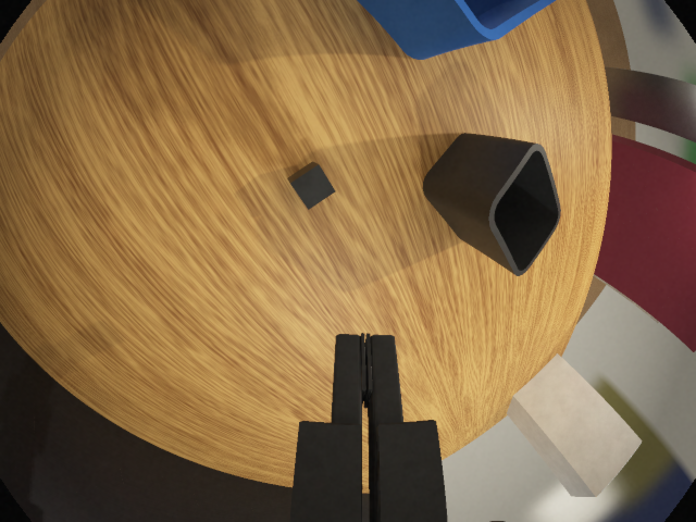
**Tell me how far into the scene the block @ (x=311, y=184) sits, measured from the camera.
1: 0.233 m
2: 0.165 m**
2: 0.165 m

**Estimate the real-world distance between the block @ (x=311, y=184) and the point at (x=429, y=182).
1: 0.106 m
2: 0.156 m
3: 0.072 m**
1: 0.106 m

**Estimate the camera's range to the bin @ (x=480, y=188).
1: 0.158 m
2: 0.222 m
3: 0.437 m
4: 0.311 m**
1: 0.158 m

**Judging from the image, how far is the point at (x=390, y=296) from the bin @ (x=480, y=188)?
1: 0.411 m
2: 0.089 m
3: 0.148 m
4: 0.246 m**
3: 0.148 m

